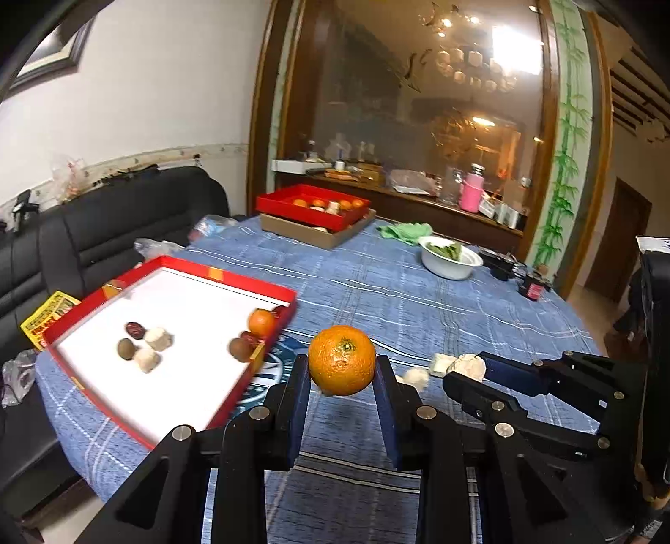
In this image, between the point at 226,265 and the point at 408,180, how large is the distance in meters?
0.947

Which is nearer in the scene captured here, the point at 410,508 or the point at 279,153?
the point at 410,508

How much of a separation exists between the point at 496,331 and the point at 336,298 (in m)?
0.271

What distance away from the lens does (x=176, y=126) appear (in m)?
1.111

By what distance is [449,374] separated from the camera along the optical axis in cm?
14.1

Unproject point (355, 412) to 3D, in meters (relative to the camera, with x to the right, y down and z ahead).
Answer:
(0.019, 0.131, 0.218)

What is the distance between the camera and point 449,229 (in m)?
0.912

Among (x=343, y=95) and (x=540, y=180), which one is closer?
(x=540, y=180)

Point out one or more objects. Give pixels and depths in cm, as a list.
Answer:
- big table (419, 293): 44.1 cm
- red tray (233, 276): 36.5 cm

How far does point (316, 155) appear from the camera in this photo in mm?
1375

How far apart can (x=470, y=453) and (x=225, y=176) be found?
1801 millimetres

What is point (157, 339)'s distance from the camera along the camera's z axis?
223 mm

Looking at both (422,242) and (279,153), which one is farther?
(279,153)

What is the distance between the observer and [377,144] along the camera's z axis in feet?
3.837

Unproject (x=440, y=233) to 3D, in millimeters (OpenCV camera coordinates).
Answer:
(402, -154, 933)

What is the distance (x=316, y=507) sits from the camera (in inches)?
5.02

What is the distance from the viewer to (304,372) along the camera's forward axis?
0.102m

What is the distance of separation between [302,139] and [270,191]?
1.325 ft
